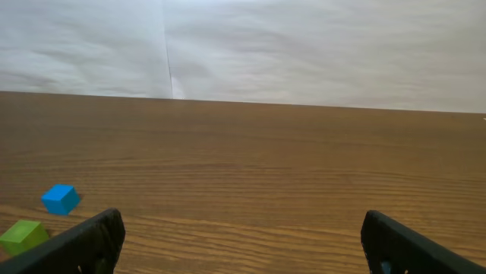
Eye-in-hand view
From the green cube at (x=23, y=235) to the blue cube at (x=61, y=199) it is 2.1 in.
